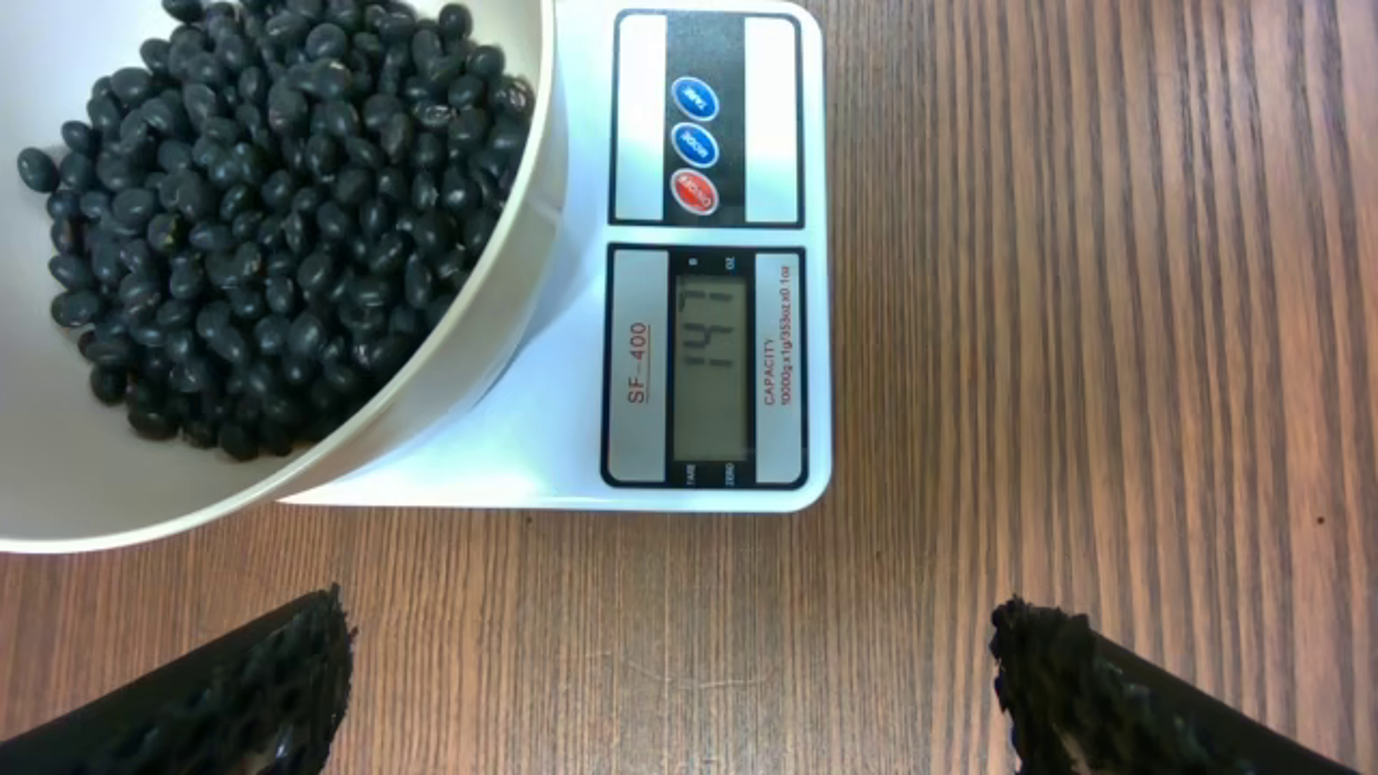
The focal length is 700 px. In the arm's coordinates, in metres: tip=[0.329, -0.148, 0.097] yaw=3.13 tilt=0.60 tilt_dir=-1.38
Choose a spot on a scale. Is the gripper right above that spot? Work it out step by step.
Scale: pixel (653, 410)
Where the gripper would land: (737, 556)
Gap right in the picture ≈ -0.021 m
Gap up in the picture ≈ 0.041 m
Picture right, in the arm's axes = (cos(yaw), sin(yaw)) = (cos(3.13), sin(3.13)) = (-1.000, 0.012)
Picture up, in the arm's axes = (-sin(yaw), cos(yaw)) = (-0.012, -1.000)
Move = gap right × picture right + gap up × picture up = -0.021 × (-1.000, 0.012) + 0.041 × (-0.012, -1.000) = (0.021, -0.041) m
Goal = tip + move = (0.329, -0.148) + (0.021, -0.041) = (0.350, -0.189) m
Distance to move = √(0.021² + (-0.041)²) = 0.046 m
Lined up (within 0.02 m)? 0.046 ≥ 0.02, so no
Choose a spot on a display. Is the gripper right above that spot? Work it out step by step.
Display: pixel (711, 298)
Where the gripper would land: (737, 556)
Gap right in the picture ≈ -0.007 m
Gap up in the picture ≈ 0.073 m
Picture right, in the arm's axes = (cos(yaw), sin(yaw)) = (cos(3.13), sin(3.13)) = (-1.000, 0.012)
Picture up, in the arm's axes = (-sin(yaw), cos(yaw)) = (-0.012, -1.000)
Move = gap right × picture right + gap up × picture up = -0.007 × (-1.000, 0.012) + 0.073 × (-0.012, -1.000) = (0.006, -0.073) m
Goal = tip + move = (0.329, -0.148) + (0.006, -0.073) = (0.335, -0.221) m
Distance to move = √(0.006² + (-0.073)²) = 0.073 m
Lined up (within 0.02 m)? 0.073 ≥ 0.02, so no
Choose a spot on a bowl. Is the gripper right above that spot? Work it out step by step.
Bowl: pixel (102, 487)
Where the gripper would land: (737, 556)
Gap right in the picture ≈ -0.129 m
Gap up in the picture ≈ 0.019 m
Picture right, in the arm's axes = (cos(yaw), sin(yaw)) = (cos(3.13), sin(3.13)) = (-1.000, 0.012)
Picture up, in the arm's axes = (-sin(yaw), cos(yaw)) = (-0.012, -1.000)
Move = gap right × picture right + gap up × picture up = -0.129 × (-1.000, 0.012) + 0.019 × (-0.012, -1.000) = (0.129, -0.021) m
Goal = tip + move = (0.329, -0.148) + (0.129, -0.021) = (0.458, -0.169) m
Distance to move = √(0.129² + (-0.021)²) = 0.131 m
Lined up (within 0.02 m)? 0.131 ≥ 0.02, so no
